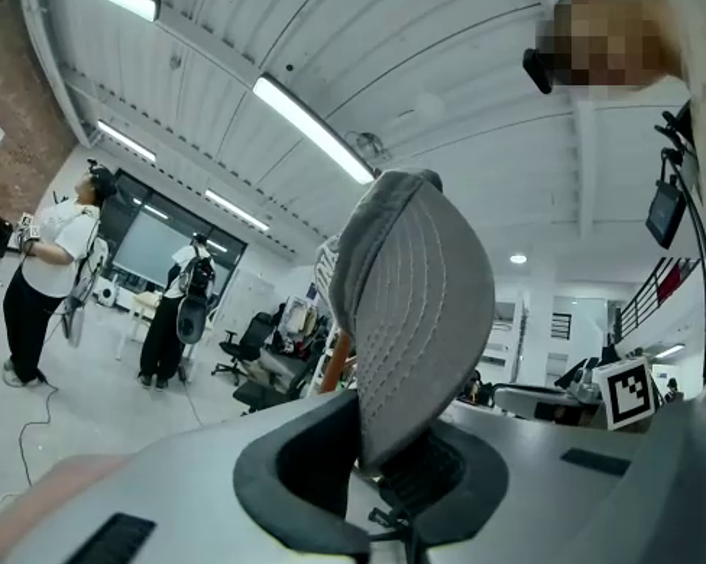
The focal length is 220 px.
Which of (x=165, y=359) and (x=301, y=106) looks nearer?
(x=301, y=106)

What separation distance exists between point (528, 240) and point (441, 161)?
148.5 cm

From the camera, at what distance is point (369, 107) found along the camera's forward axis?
4.894 ft

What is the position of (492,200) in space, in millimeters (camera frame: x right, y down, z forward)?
(1396, -830, 1907)

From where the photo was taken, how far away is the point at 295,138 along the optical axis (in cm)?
202.9

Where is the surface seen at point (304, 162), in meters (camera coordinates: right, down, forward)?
(-0.570, -1.399, 2.365)

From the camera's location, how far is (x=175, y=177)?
138.54 inches

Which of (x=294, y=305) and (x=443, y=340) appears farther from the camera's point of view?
(x=294, y=305)

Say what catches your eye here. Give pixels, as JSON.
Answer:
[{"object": "stitched brim", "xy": [411, 315]}]

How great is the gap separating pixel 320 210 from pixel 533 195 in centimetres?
273.8

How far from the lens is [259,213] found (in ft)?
12.85

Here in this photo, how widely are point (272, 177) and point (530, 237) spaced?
3.38 m

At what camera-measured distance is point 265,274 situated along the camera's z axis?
5229 millimetres

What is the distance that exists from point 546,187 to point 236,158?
3591 mm

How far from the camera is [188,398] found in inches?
73.92

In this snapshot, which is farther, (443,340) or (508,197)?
(508,197)

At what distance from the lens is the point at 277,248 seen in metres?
5.36

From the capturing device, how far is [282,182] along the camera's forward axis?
9.413 ft
